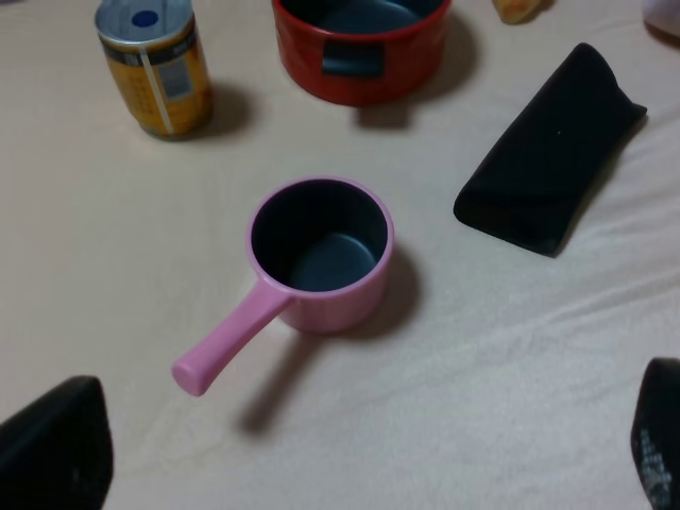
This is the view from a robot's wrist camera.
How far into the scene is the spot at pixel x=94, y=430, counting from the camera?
~115 mm
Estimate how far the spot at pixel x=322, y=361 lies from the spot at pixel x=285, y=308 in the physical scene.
~51 mm
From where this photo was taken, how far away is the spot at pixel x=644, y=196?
~454 mm
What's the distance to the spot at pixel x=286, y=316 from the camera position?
~375 mm
